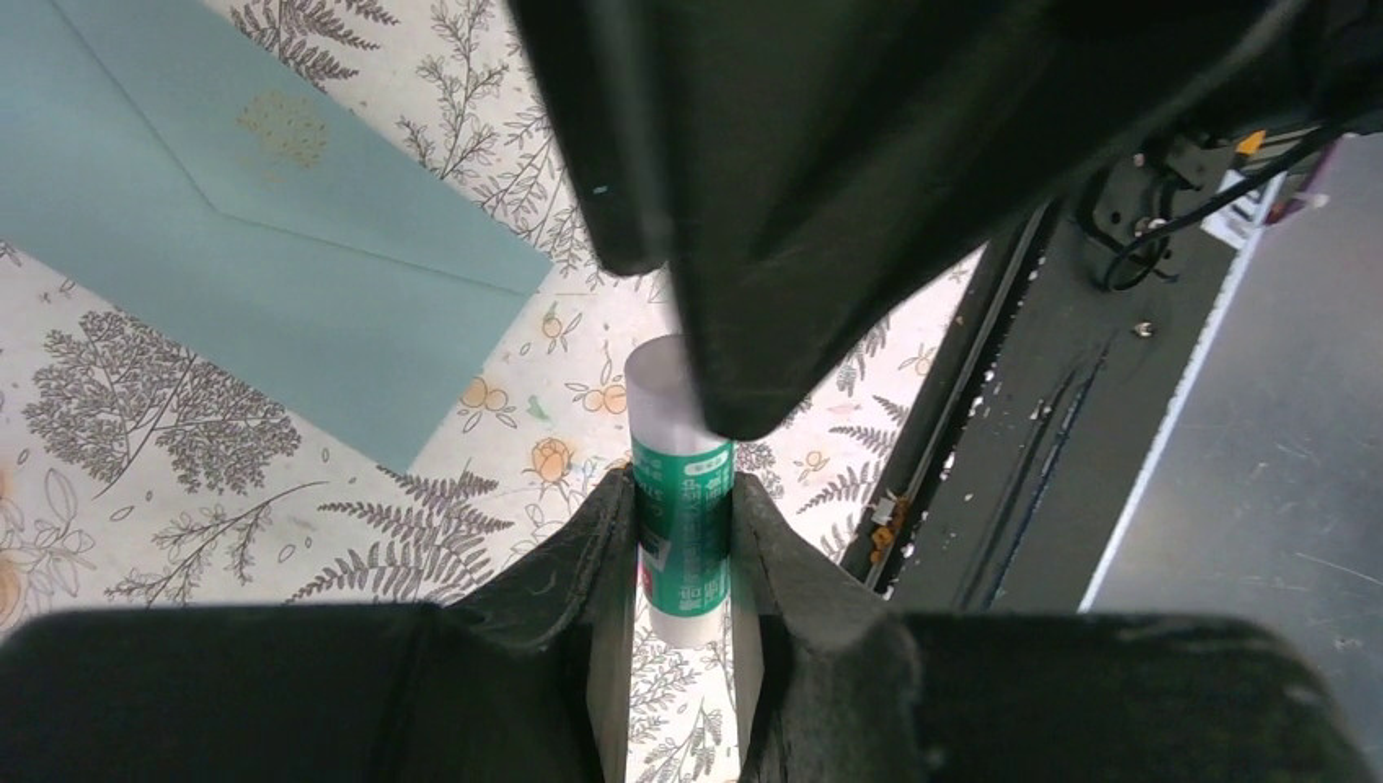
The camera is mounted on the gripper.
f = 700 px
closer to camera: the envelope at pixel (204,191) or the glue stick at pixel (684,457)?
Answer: the glue stick
